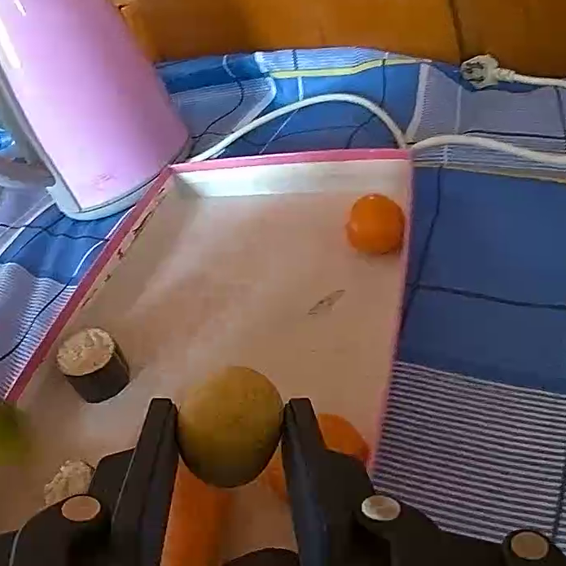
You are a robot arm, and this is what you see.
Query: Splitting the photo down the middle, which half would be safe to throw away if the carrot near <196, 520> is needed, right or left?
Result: right
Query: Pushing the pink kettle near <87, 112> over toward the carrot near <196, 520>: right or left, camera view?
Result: right
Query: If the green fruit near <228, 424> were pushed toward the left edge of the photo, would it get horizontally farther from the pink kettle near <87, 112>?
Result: no
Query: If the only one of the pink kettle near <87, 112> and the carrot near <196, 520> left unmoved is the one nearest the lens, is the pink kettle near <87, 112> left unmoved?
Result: no
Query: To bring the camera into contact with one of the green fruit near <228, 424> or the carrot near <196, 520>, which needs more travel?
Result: the carrot
